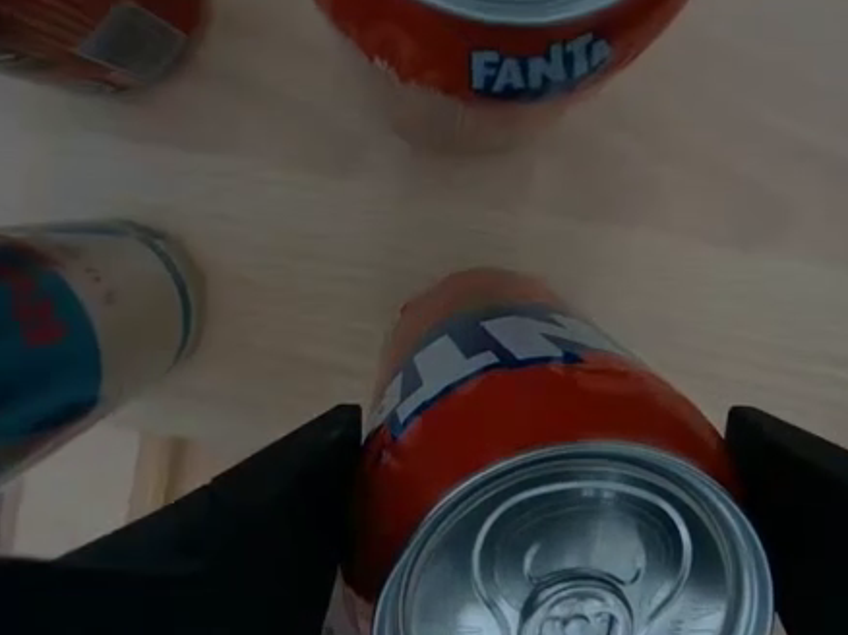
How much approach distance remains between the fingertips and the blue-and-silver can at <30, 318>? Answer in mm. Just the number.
17
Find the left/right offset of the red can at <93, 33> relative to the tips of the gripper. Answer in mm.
left 101
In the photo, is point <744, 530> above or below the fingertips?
below
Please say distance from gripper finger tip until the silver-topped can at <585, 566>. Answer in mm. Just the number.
30
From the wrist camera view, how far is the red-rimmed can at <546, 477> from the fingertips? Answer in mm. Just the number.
31
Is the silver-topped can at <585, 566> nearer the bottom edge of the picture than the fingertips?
yes
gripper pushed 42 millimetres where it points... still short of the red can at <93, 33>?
yes
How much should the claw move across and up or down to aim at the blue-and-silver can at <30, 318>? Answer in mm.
left 99; up 17
